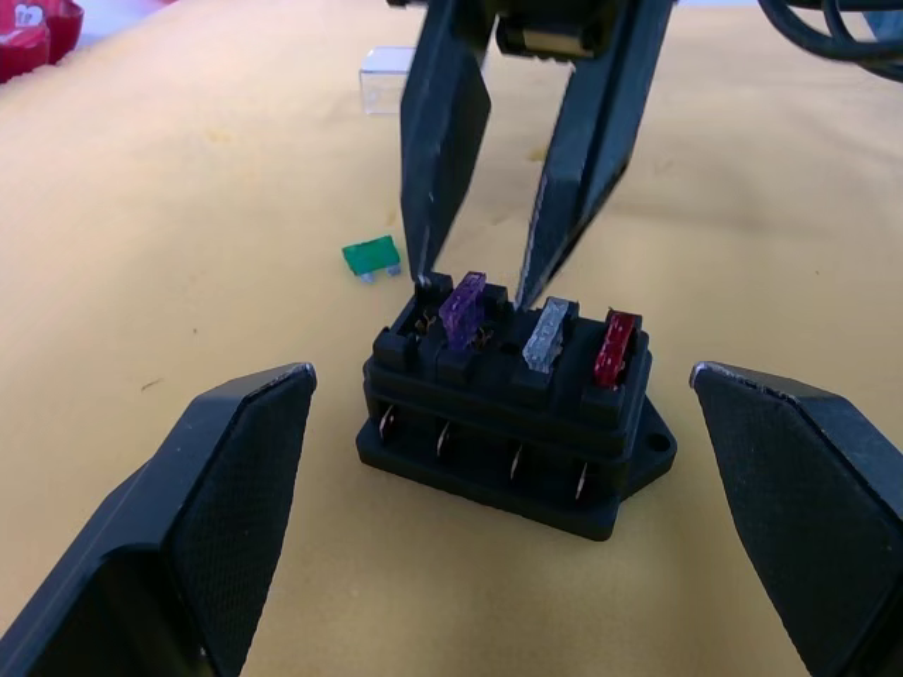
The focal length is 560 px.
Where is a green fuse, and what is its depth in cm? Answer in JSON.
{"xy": [371, 257], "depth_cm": 20.0}
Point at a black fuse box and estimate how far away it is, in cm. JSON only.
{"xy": [508, 423], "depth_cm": 12.2}
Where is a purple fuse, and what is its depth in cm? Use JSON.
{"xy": [463, 308], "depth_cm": 12.8}
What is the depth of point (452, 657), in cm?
10.9
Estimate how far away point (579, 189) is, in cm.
11.6
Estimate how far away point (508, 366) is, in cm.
12.7
